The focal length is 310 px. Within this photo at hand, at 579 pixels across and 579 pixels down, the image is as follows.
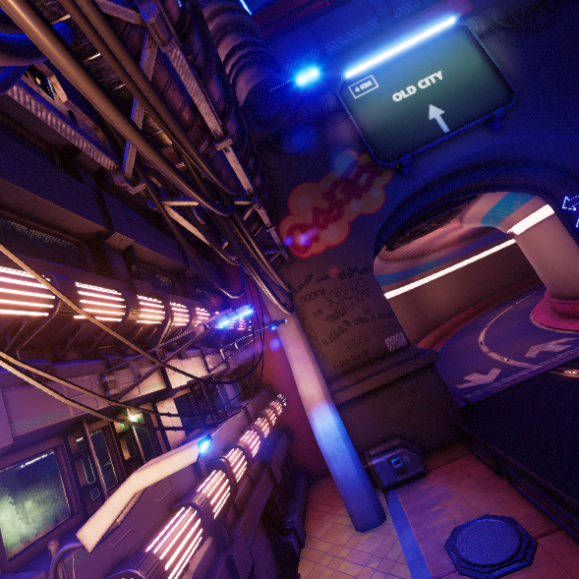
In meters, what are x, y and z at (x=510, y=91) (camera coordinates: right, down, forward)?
(11.12, -9.97, 15.94)

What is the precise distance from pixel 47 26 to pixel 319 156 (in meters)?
16.9

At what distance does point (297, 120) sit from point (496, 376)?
19.9 m

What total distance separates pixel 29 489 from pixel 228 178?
277 inches

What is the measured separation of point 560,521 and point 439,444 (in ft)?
20.6

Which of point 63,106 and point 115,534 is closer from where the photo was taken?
point 115,534

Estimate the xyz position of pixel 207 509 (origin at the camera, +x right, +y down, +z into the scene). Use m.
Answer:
(-1.63, 4.38, 6.31)

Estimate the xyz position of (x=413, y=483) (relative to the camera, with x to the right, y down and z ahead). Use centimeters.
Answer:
(486, 760, 1260)

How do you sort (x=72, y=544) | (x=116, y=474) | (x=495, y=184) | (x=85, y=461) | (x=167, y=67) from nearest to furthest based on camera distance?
(x=72, y=544), (x=167, y=67), (x=85, y=461), (x=116, y=474), (x=495, y=184)

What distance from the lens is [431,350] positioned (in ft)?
48.4

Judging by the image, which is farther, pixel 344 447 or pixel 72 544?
pixel 344 447

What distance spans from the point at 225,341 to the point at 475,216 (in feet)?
81.3

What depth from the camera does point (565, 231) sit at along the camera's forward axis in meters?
21.4

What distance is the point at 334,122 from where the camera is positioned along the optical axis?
675 inches

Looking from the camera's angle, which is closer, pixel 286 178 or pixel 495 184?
pixel 286 178

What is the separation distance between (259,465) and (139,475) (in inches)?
418

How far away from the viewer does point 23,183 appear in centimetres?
635

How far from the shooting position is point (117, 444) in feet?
21.0

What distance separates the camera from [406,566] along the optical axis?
348 inches

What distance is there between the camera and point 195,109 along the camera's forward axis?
5.79 meters

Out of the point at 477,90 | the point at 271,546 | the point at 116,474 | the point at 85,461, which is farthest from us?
the point at 477,90

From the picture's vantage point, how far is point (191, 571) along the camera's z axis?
21.4 feet

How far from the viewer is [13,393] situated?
4.34 meters
